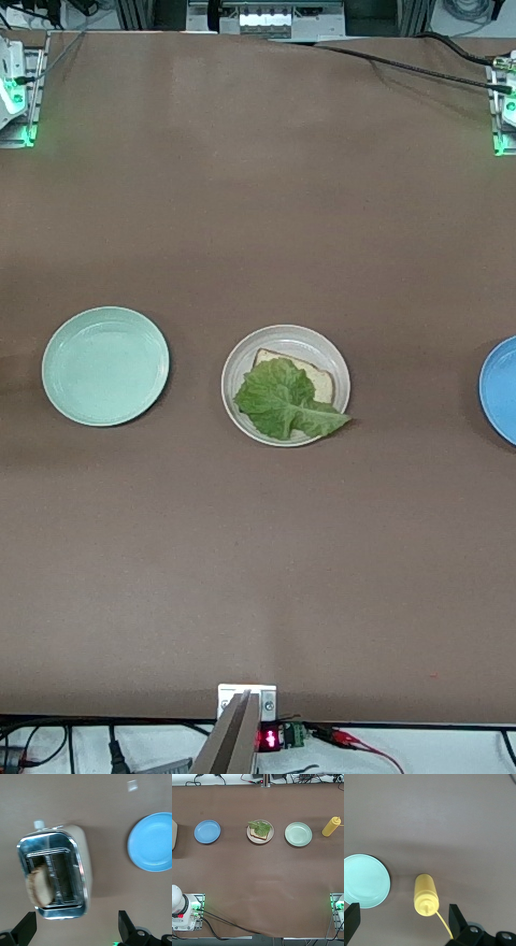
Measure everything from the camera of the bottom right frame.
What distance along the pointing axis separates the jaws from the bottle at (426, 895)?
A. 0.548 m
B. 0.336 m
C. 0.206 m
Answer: C
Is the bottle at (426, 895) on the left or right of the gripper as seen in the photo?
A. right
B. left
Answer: A
